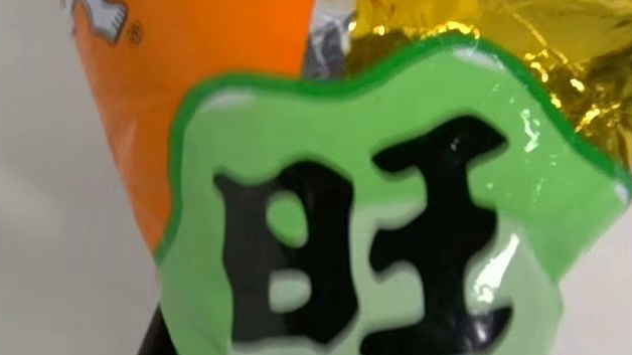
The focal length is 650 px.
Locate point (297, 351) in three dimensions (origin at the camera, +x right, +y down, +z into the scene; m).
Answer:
(-0.002, 0.016, 0.059)

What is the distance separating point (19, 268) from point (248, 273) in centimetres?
13.1

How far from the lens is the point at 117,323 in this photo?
0.540ft

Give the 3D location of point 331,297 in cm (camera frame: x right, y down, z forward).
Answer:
(0.1, 1.1, 5.9)

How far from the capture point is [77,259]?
6.55 inches

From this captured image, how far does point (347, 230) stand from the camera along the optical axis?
0.192 feet

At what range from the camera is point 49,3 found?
0.560 ft

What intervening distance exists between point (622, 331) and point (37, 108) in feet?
0.519

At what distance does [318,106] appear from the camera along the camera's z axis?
0.058 meters

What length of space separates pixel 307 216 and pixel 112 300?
12.2 cm

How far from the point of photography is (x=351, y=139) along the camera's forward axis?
0.058m

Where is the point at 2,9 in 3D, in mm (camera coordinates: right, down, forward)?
(-83, -44, 172)

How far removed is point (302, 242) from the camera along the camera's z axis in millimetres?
59

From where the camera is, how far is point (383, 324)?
59 mm

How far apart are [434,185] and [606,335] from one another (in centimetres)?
12.2

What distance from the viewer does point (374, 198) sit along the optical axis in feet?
0.192

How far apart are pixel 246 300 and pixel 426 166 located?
0.020m

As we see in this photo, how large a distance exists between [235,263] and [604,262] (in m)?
0.127
